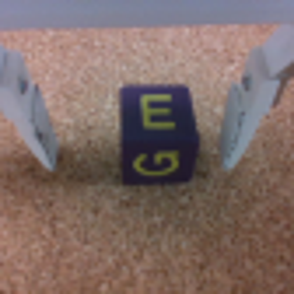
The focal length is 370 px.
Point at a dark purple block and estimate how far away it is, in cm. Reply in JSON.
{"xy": [159, 138], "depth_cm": 15.4}
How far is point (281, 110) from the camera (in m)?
0.209
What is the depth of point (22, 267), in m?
0.149
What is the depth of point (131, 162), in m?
0.167
